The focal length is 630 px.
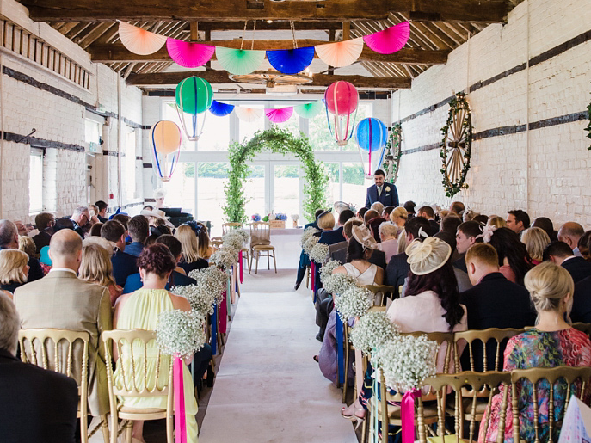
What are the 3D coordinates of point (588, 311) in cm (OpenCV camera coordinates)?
(167, 51, 358)

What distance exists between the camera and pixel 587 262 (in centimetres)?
419

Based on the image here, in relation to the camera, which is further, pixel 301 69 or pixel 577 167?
pixel 301 69

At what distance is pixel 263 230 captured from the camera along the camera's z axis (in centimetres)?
1078

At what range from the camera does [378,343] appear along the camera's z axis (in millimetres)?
2965

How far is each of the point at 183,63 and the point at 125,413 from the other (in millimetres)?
6609

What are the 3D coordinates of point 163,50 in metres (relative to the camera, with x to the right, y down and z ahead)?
(-2.65, -3.43, 12.54)

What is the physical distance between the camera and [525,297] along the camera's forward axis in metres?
3.46

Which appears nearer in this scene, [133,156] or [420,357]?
[420,357]

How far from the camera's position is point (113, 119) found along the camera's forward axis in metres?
13.1

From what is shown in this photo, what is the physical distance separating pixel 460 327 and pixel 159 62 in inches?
489

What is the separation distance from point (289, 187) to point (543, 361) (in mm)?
14845

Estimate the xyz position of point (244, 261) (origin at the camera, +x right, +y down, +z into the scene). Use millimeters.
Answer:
(-877, 680, 11016)

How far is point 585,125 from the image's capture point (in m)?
6.07

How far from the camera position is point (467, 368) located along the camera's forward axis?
3229 millimetres

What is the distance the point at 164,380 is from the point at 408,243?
270 centimetres

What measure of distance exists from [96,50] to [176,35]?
3050 millimetres

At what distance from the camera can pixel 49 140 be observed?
30.2ft

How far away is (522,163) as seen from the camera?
25.6 ft

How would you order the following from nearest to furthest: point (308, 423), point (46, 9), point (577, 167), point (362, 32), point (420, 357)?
point (420, 357) < point (308, 423) < point (577, 167) < point (46, 9) < point (362, 32)

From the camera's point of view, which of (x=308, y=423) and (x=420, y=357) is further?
(x=308, y=423)

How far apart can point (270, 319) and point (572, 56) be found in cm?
427

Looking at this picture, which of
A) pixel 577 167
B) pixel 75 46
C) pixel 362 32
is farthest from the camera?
pixel 362 32
